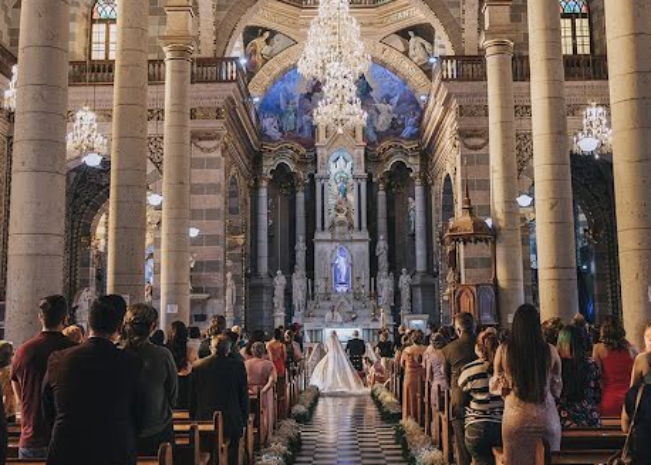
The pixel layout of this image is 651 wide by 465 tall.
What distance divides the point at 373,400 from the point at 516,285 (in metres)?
3.90

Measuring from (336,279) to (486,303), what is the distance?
15.7 metres

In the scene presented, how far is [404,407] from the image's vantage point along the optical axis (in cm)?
1459

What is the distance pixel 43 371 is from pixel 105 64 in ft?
69.1

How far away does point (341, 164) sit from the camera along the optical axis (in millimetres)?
35765

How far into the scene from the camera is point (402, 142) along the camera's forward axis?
34928 millimetres

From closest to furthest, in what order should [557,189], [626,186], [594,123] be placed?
1. [626,186]
2. [557,189]
3. [594,123]

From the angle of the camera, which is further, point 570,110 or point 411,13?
point 411,13

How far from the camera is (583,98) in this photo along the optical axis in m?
24.2

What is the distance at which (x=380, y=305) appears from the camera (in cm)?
3406

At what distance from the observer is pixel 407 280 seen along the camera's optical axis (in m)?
33.6

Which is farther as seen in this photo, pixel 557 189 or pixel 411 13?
pixel 411 13

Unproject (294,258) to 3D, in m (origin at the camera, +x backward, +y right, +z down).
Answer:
(-36.46, -1.24, 1.02)

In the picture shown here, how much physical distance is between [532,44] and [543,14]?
1.63 ft

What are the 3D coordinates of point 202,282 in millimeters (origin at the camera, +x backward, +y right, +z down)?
(-23344, -3182, 1272)

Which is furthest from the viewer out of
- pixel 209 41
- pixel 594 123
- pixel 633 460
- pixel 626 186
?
pixel 209 41

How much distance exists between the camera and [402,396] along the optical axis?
1516cm

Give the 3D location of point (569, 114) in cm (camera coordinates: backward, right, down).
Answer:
(-2428, 669, -324)

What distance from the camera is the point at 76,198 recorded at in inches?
1228

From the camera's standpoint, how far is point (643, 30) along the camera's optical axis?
9339 mm

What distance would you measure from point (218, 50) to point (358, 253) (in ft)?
41.7

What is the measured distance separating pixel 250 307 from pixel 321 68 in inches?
676

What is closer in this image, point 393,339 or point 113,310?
point 113,310
